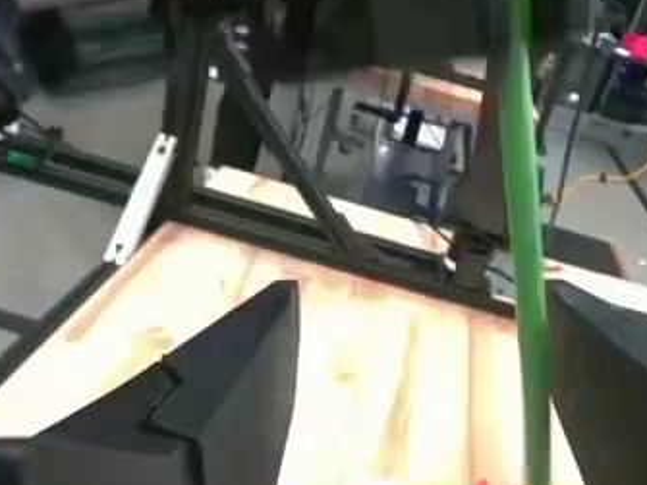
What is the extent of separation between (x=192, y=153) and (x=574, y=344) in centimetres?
67.7

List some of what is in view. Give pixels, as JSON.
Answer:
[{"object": "green stem", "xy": [530, 250]}]

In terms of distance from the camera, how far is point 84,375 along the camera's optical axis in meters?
0.530

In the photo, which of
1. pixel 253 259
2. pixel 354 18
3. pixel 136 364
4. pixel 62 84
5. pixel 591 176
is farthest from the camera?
pixel 591 176

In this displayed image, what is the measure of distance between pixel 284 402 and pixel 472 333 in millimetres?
623

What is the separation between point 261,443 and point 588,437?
0.151 ft

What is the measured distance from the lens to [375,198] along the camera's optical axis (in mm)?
2404

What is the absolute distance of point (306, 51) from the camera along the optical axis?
12.6 cm

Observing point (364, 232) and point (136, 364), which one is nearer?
point (136, 364)

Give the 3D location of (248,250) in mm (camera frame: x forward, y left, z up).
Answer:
(747, 86, -8)

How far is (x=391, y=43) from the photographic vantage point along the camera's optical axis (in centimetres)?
9.7

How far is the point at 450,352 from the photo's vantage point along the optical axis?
653mm

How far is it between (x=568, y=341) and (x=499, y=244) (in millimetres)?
633

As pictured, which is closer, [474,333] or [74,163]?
[474,333]

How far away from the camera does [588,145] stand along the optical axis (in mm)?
4512

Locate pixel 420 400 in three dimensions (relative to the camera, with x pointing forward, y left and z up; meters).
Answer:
(0.583, -0.090, -0.146)

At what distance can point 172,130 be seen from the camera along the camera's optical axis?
708 millimetres

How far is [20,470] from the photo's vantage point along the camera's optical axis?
0.038 meters
